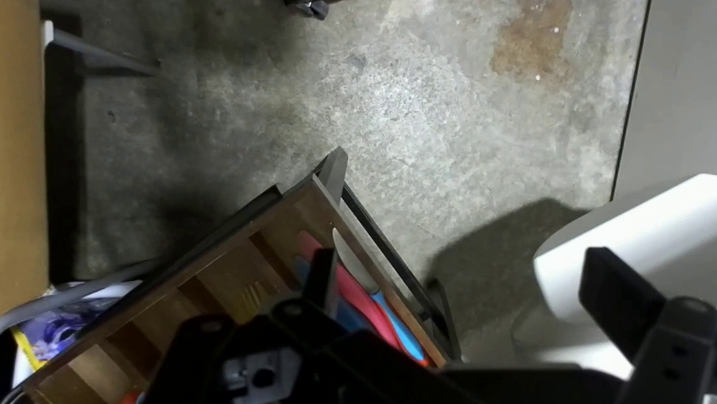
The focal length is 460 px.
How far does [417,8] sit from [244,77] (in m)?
0.43

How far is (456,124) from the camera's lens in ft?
3.59

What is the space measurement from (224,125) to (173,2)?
0.937 ft

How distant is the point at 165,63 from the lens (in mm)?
1052

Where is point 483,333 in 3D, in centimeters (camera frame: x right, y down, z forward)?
(31.9, 33.7, 115.5)

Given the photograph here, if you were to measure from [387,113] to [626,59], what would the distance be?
602 mm

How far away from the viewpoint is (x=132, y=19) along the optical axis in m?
1.04

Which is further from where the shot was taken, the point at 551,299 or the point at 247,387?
the point at 551,299

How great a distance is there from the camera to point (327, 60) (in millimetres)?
1064

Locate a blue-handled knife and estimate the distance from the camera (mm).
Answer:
[404, 333], 402 mm

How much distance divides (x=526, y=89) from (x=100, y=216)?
41.44 inches

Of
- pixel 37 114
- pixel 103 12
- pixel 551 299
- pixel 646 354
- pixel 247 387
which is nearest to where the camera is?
pixel 646 354

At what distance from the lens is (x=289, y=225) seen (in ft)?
1.30

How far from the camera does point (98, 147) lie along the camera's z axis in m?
1.07

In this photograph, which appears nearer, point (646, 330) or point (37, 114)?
point (646, 330)

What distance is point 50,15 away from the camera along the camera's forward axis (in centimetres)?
103.3

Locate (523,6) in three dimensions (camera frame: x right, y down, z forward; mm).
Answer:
(389, -461, 1074)

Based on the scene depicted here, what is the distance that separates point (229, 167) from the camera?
3.564ft
